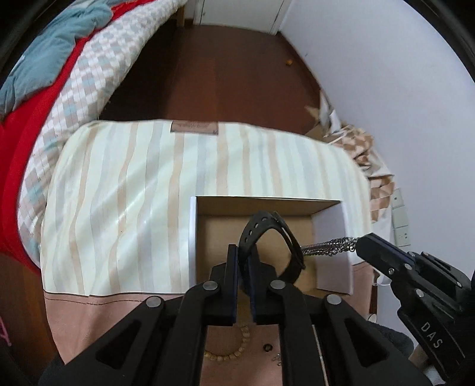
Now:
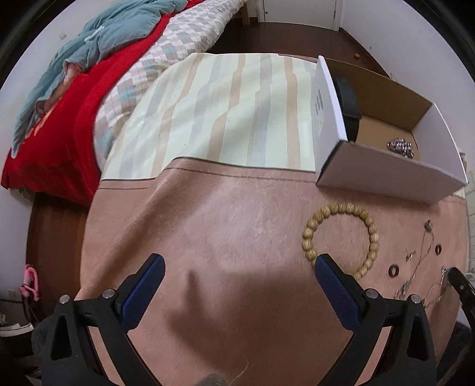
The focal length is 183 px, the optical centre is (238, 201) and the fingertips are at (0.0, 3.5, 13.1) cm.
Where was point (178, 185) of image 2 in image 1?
[101, 313]
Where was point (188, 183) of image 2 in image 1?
[107, 311]
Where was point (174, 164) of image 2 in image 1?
[92, 301]
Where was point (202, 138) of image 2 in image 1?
[104, 270]
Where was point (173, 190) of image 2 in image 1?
[99, 316]
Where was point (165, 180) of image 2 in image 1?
[92, 312]
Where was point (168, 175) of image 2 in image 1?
[92, 309]
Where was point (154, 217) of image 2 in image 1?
[96, 331]
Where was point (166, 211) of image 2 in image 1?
[101, 326]
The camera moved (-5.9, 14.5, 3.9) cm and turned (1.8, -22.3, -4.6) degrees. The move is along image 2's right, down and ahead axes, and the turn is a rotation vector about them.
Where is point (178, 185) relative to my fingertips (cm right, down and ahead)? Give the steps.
Match in image 1: (101, 313)
Lens distortion: too large to triangulate
Depth ≈ 15.7 cm
Right of the camera ≈ -5.4 cm
Down from the camera ≈ -1.4 cm
Offset = (right, down, depth) - fingertips = (-5.4, -1.4, 15.7) - (0.0, 3.5, 13.1) = (-5.4, -4.9, 2.6) cm
Would closing now pinch that exact spot? no
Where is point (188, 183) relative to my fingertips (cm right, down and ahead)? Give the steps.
Match in image 1: (107, 311)
Lens distortion: too large to triangulate
Depth ≈ 16.0 cm
Right of the camera ≈ -4.6 cm
Down from the camera ≈ -1.6 cm
Offset = (right, down, depth) - fingertips = (-4.6, -1.6, 16.0) - (0.0, 3.5, 13.1) = (-4.6, -5.1, 2.9) cm
Would closing now pinch that exact spot? no
